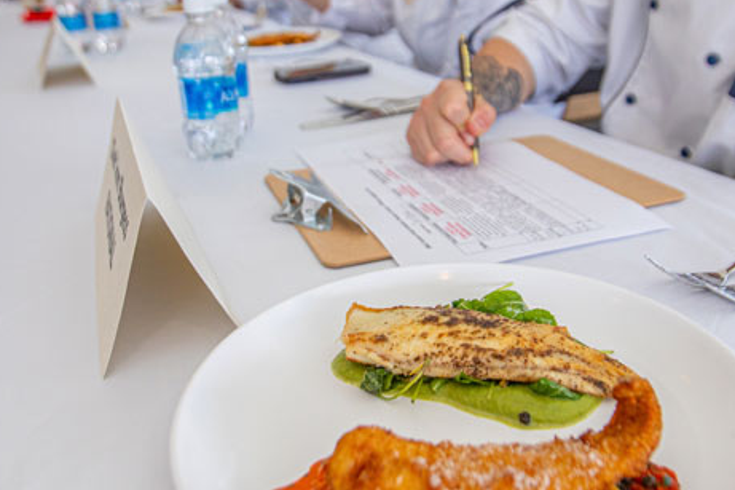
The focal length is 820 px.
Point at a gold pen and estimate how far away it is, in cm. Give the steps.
Position in the image: (467, 91)
Opposite edges: (463, 35), (475, 163)
Size in pixels = √((475 − 463)² + (163 − 35)²) = 129 px
True size ≈ 11.7 cm
Depth = focal length × true size ÷ size in pixels = 820 × 11.7 ÷ 129 = 74.4 cm
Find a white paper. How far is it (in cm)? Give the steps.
Position in the image: (474, 203)
Opposite edges: (308, 165), (667, 227)
Size in pixels = √((667 − 308)² + (227 − 165)²) = 364 px
True size ≈ 29.0 cm
Depth = focal length × true size ÷ size in pixels = 820 × 29.0 ÷ 364 = 65.3 cm
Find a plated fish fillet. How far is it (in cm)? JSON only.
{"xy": [491, 468], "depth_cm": 34.8}
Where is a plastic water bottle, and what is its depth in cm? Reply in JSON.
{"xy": [206, 80], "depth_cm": 73.8}
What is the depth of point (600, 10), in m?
1.04
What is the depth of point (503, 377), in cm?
42.3
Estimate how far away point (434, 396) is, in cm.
43.1
